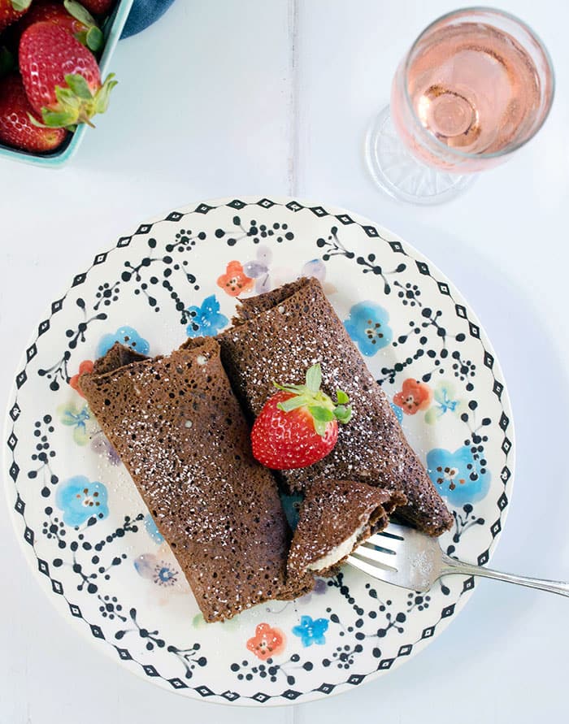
Question: Depth estimate for the glass rim @ (x=523, y=28), please. (Unit: inches)
Answer: 19.6 inches

Question: Depth estimate for the wine glass, please. (Unit: inches)
Answer: 20.9 inches

Question: Depth estimate for the spot at (x=91, y=104), please. (Unit: inches)
Answer: 18.2 inches

